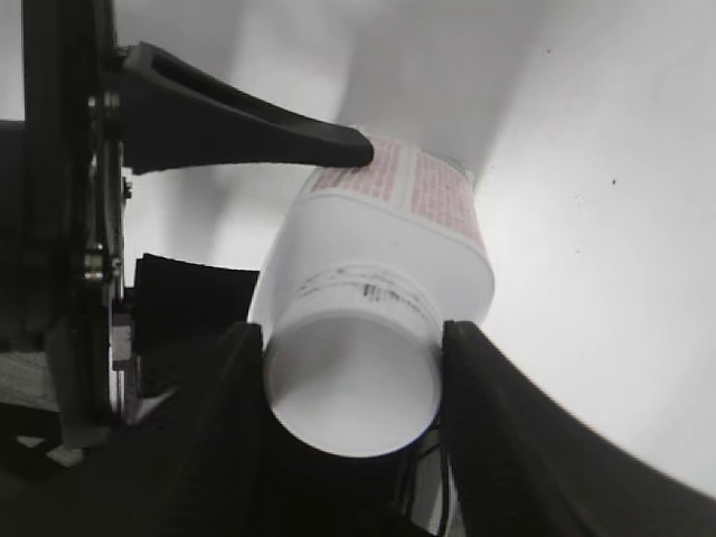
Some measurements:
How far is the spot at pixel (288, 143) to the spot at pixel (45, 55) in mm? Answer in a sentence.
It's about 59 mm.
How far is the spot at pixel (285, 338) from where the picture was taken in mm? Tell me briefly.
Roughly 112 mm from the viewpoint.
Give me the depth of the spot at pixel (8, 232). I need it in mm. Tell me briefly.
Approximately 124 mm.
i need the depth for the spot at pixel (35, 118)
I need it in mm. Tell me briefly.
126 mm or so.
